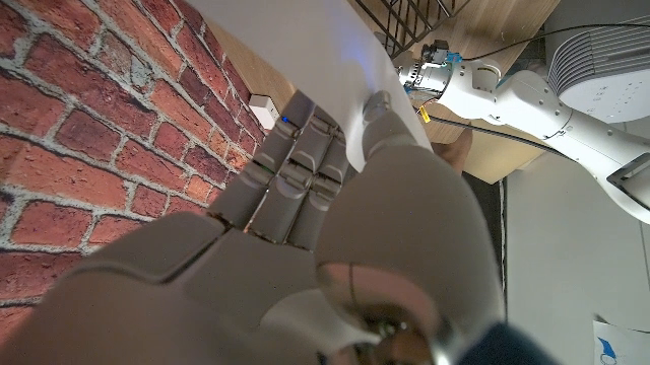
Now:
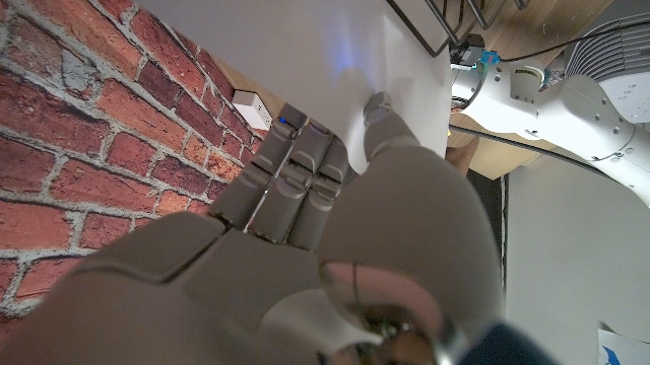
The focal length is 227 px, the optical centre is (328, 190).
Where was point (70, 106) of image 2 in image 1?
[133, 98]
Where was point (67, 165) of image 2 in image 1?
[127, 144]
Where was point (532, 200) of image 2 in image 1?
[529, 202]
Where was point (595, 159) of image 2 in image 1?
[546, 138]
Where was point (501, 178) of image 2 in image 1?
[499, 182]
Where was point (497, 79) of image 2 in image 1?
[461, 74]
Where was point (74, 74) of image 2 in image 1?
[138, 74]
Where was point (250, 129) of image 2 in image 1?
[262, 130]
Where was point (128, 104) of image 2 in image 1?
[171, 100]
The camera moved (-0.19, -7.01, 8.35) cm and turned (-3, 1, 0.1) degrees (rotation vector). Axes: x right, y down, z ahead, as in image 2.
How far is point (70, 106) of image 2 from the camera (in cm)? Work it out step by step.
Match in image 1: (133, 98)
Lens distortion: small, but non-square pixels can throw off triangulation
Estimated depth ~ 33.4 cm
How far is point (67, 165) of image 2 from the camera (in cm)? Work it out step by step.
Match in image 1: (127, 144)
Lens distortion: small
With the camera's turn undone = (127, 144) rotated by (3, -1, -0.1) degrees = (117, 131)
Disparity in x = 117 - 67 = 50 px
Pixels from centre = 117 - 328 = -211 px
Depth = (focal length * move right - pixels from centre * move ahead) / disparity = (227 * (-0.19) - (-211) * 8.35) / 50 = (-43.13 - (-1761.85)) / 50 = 1718.72 / 50 = 34.4 cm
